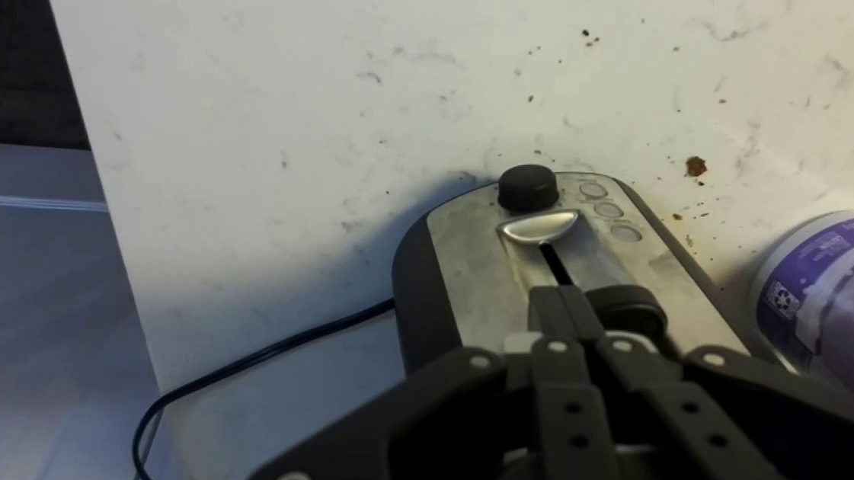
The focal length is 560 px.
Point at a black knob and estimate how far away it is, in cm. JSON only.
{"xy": [529, 189], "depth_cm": 25.6}
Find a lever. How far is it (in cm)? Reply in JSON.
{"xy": [630, 306], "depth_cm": 20.3}
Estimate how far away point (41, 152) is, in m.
1.085
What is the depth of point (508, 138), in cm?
29.4
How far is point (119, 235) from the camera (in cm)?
29.0
